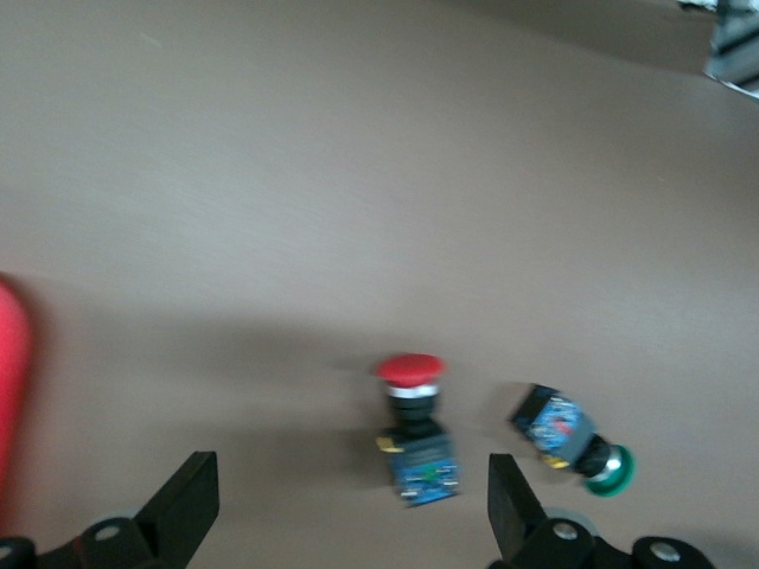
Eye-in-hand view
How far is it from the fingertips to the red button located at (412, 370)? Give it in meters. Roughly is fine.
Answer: 0.12 m.
